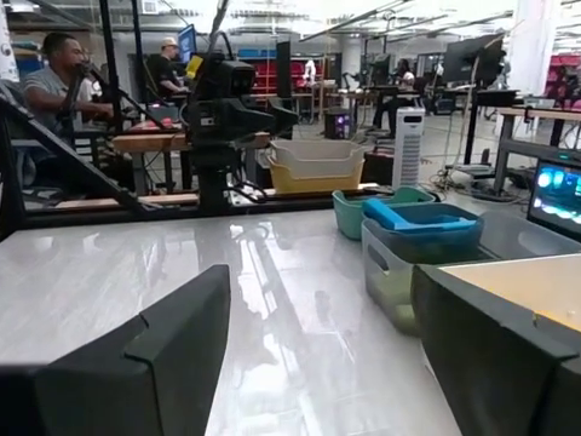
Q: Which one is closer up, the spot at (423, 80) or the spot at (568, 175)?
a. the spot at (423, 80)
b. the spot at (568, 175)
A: b.
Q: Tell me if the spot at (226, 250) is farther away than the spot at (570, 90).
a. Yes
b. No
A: b.
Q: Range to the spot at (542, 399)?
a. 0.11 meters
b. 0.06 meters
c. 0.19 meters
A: b.
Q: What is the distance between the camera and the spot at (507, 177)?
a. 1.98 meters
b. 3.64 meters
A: b.
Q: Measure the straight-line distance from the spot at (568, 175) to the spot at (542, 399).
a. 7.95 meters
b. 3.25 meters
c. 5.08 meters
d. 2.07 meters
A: b.
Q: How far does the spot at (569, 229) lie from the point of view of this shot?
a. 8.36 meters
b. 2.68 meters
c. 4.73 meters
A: b.
